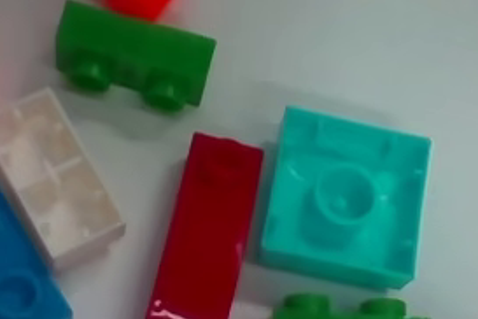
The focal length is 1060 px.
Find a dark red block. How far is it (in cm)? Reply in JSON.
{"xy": [198, 256], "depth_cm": 20.7}
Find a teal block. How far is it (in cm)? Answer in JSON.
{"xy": [347, 197], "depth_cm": 21.8}
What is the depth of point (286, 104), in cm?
23.4
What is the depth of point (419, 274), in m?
0.226
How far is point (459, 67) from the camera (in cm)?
24.6
